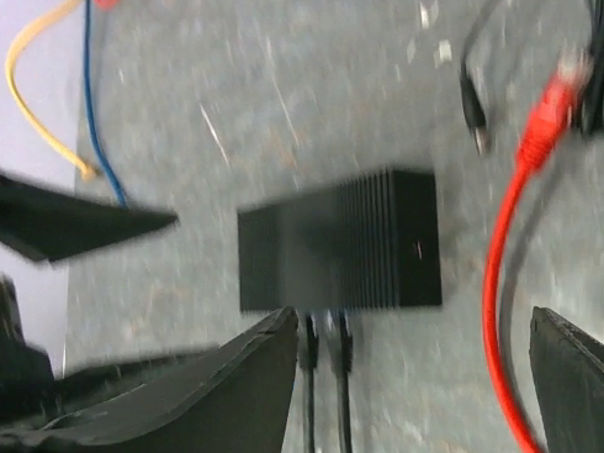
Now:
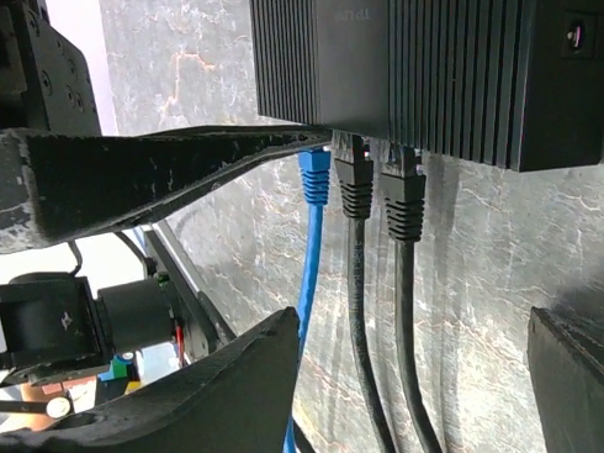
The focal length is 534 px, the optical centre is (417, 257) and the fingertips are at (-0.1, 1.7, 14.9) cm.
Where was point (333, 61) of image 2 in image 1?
[294, 271]
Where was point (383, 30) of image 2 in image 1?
[324, 252]
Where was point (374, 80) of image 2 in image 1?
[319, 278]
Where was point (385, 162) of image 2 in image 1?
[327, 323]
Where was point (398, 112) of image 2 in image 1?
[334, 292]
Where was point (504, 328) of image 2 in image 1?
[408, 419]
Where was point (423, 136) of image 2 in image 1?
[350, 302]
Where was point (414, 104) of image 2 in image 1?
[343, 287]
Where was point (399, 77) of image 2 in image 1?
[334, 273]
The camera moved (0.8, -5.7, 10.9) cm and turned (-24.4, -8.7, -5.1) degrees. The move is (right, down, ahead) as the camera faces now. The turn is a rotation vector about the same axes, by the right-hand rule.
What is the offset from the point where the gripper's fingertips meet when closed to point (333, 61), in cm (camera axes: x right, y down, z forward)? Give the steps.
Same point in image 1: (294, 271)
Lens distortion: small
Without the rotation = (294, 271) rotated by (24.4, 8.7, 5.1) degrees = (381, 25)
Parallax in x = 381 - 333 = 48 px
Pixels from centre = 381 - 417 = -36 px
Depth = (focal length * move right - pixels from centre * move ahead) / parallax = (534 * 0.8 - (-36) * 10.9) / 48 = (427.2 - (-392.4)) / 48 = 819.6 / 48 = 17.1 cm
Right of the camera = (x - centre x) * depth / focal length = (333 - 417) * 17.1 / 534 = -2.7 cm
Down from the camera = (y - centre y) * depth / focal length = (61 - 257) * 17.1 / 534 = -6.3 cm
Offset = (right, down, depth) - fingertips = (-2.7, -6.3, 17.1) - (-0.1, 1.7, 14.9) = (-2.6, -8.0, 2.2) cm
Would the fingertips close on that exact spot? no
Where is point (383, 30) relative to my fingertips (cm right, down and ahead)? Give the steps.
Same point in image 1: (324, 252)
Lens distortion: small
Without the rotation = (324, 252) rotated by (24.4, 8.7, 5.1) degrees = (414, 5)
Parallax in x = 414 - 383 = 31 px
Pixels from centre = 414 - 417 = -3 px
Depth = (focal length * move right - pixels from centre * move ahead) / parallax = (534 * 0.8 - (-3) * 10.9) / 31 = (427.2 - (-32.7)) / 31 = 459.9 / 31 = 14.8 cm
Right of the camera = (x - centre x) * depth / focal length = (383 - 417) * 14.8 / 534 = -0.9 cm
Down from the camera = (y - centre y) * depth / focal length = (30 - 257) * 14.8 / 534 = -6.3 cm
Offset = (right, down, depth) - fingertips = (-0.9, -6.3, 14.8) - (-0.1, 1.7, 14.9) = (-0.8, -8.0, -0.1) cm
Would the fingertips close on that exact spot? no
